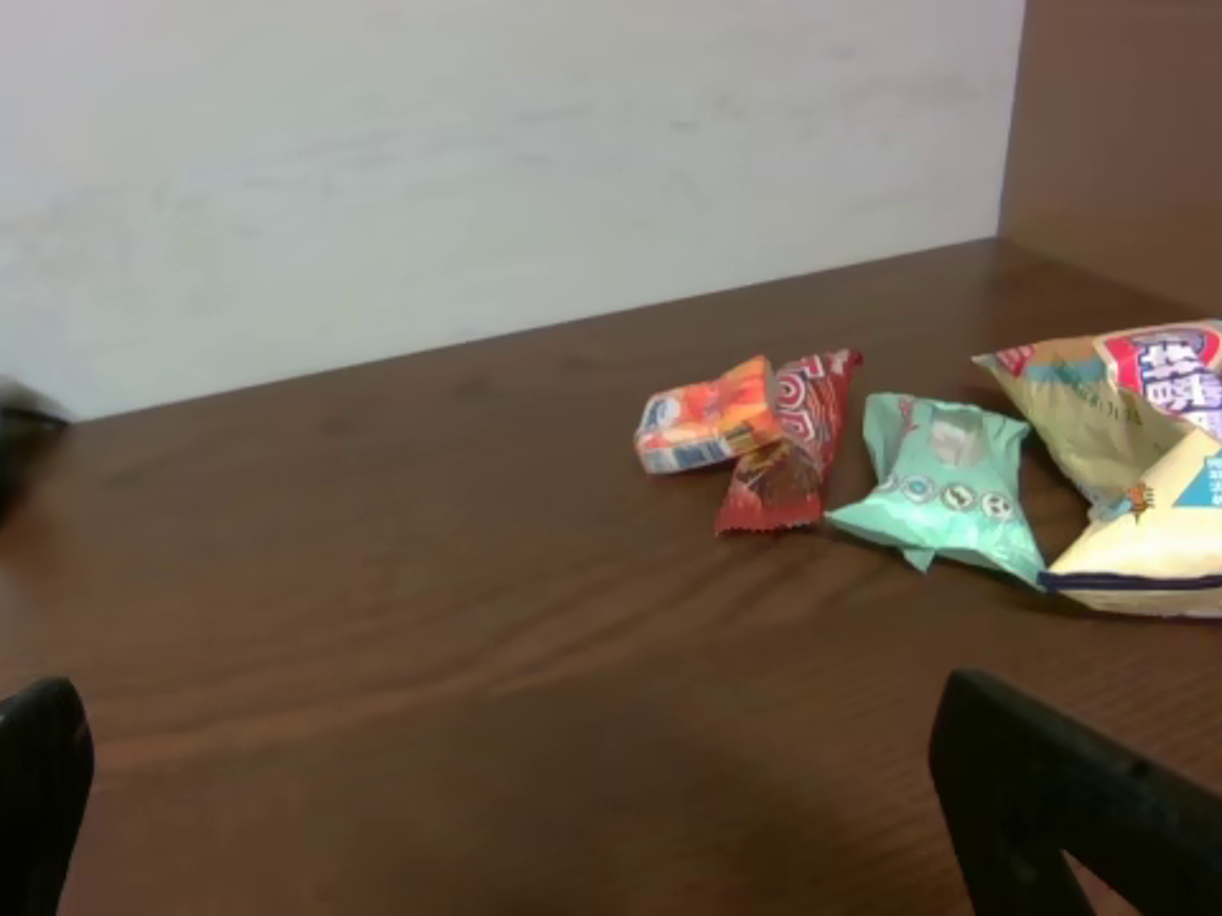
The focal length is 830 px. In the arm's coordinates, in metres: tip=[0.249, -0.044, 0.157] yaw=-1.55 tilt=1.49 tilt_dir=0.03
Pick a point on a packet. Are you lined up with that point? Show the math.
Packet: pixel (940, 507)
Spot straight below the gripper: below the picture
Offset right in the picture ≈ 0.165 m
Offset up in the picture ≈ 0.228 m
Picture right, in the arm's axes = (cos(yaw), sin(yaw)) = (cos(-1.55), sin(-1.55)) = (0.021, -1.000)
Picture up, in the arm's axes = (-sin(yaw), cos(yaw)) = (1.000, 0.021)
Move = offset right × picture right + offset up × picture up = 0.165 × (0.021, -1.000) + 0.228 × (1.000, 0.021) = (0.231, -0.160) m
New position = tip + move = (0.249, -0.044) + (0.231, -0.160) = (0.480, -0.204) m
Length of the move = √(0.231² + (-0.160)²) = 0.281 m
Lined up (within 0.02 m)? 0.281 ≥ 0.02, so no
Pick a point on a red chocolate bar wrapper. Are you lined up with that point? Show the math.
Red chocolate bar wrapper: pixel (775, 494)
Spot straight below the gripper: below the picture
Offset right in the picture ≈ 0.108 m
Offset up in the picture ≈ 0.268 m
Picture right, in the arm's axes = (cos(yaw), sin(yaw)) = (cos(-1.55), sin(-1.55)) = (0.021, -1.000)
Picture up, in the arm's axes = (-sin(yaw), cos(yaw)) = (1.000, 0.021)
Move = offset right × picture right + offset up × picture up = 0.108 × (0.021, -1.000) + 0.268 × (1.000, 0.021) = (0.270, -0.102) m
New position = tip + move = (0.249, -0.044) + (0.270, -0.102) = (0.519, -0.146) m
Length of the move = √(0.270² + (-0.102)²) = 0.289 m
Lined up (within 0.02 m)? 0.289 ≥ 0.02, so no
